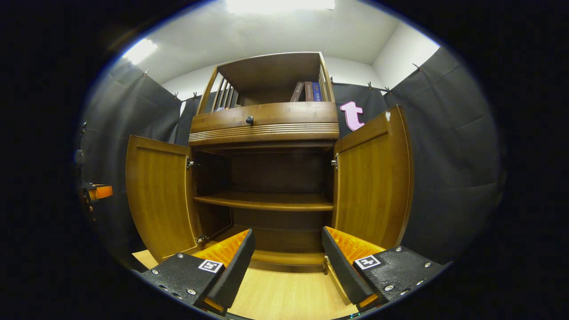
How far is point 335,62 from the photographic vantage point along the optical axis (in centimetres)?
179.0

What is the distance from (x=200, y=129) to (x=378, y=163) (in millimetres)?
586

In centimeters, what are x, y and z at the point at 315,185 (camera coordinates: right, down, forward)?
(17.5, 14.6, 82.1)

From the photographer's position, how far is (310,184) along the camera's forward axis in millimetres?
824

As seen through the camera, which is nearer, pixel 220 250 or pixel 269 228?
pixel 220 250

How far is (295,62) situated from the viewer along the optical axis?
608 mm

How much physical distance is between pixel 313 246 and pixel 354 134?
661 millimetres

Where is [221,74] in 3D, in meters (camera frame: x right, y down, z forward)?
(-0.414, -0.649, 0.668)

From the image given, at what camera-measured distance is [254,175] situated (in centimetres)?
86.5

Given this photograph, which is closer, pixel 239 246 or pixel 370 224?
pixel 239 246

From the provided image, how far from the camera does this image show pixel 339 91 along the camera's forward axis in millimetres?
1071

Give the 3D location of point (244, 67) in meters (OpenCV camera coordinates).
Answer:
(-0.249, -0.654, 0.641)

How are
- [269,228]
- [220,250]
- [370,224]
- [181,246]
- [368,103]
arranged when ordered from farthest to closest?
1. [368,103]
2. [269,228]
3. [181,246]
4. [370,224]
5. [220,250]

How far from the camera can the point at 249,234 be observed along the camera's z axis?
13.3cm

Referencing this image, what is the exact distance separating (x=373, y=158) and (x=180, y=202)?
655 millimetres

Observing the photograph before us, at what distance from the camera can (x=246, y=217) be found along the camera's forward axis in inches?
34.27

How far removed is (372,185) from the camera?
0.735ft

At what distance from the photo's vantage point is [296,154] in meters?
0.855

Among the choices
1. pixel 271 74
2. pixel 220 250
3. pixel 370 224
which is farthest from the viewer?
pixel 271 74

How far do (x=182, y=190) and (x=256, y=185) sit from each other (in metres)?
0.470

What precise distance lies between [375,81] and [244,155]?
2.484 metres

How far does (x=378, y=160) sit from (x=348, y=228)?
223mm

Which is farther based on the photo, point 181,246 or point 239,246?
point 181,246
